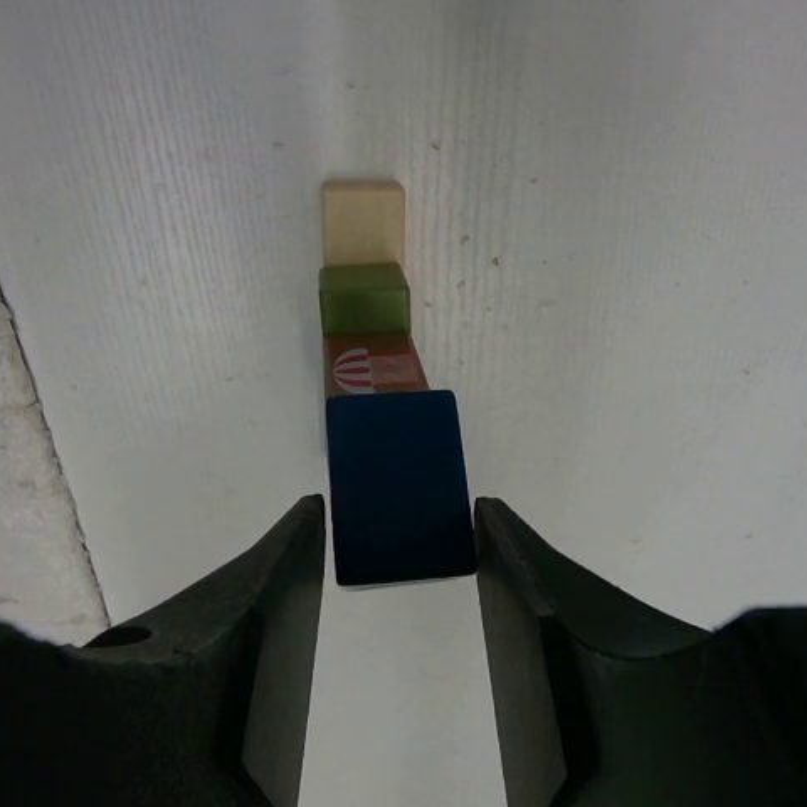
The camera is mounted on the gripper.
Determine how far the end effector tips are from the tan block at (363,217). 12.2 cm
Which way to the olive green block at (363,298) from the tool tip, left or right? Left
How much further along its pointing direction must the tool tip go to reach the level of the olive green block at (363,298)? 8.5 cm
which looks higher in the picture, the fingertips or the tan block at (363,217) The tan block at (363,217)
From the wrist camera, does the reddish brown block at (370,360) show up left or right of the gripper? Left
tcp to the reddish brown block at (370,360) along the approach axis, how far 5.8 cm
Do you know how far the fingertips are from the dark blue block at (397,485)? 1.0 cm
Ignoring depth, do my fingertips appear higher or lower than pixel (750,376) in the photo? Lower
